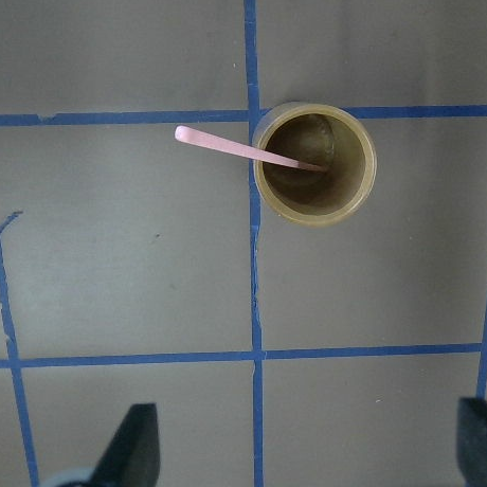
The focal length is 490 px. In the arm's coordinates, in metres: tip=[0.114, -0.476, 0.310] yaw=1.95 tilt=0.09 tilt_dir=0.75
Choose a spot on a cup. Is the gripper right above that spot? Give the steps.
Cup: pixel (319, 134)
Where the gripper would land: (269, 229)
Error right in the picture ~ 0.044 m
Error up in the picture ~ 0.086 m
Picture right, in the arm's axes = (cos(yaw), sin(yaw)) = (cos(1.95), sin(1.95)) = (-0.370, 0.929)
Picture up, in the arm's axes = (-sin(yaw), cos(yaw)) = (-0.929, -0.370)
Move = error right * picture right + error up * picture up = 0.044 * (-0.370, 0.929) + 0.086 * (-0.929, -0.370) = (-0.096, 0.009) m
Target = tip + move = (0.114, -0.476) + (-0.096, 0.009) = (0.018, -0.467) m
Length of the move = sqrt((-0.096)**2 + 0.009**2) = 0.096 m
Lined up (within 0.02 m)? 0.096 >= 0.02, so no
